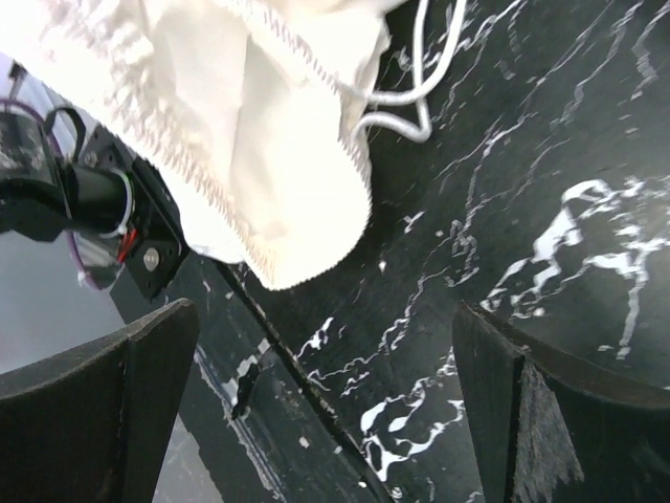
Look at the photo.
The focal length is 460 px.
Judging by eye, the spot at pixel column 19, row 261 is 57.5 cm from the camera.
In the real scene, the spot at pixel column 561, row 92 and the spot at pixel column 441, row 123 are separated by 6.8 cm, point to point.
Of the spot at pixel column 441, row 123 and the spot at pixel column 552, row 369, nearest the camera position is the spot at pixel column 552, row 369.
The spot at pixel column 552, row 369 and the spot at pixel column 328, row 327 sit about 23.6 cm from each other.
Comparing the spot at pixel column 561, row 92 and the spot at pixel column 352, row 401, the smaller distance from the camera belongs to the spot at pixel column 561, row 92.
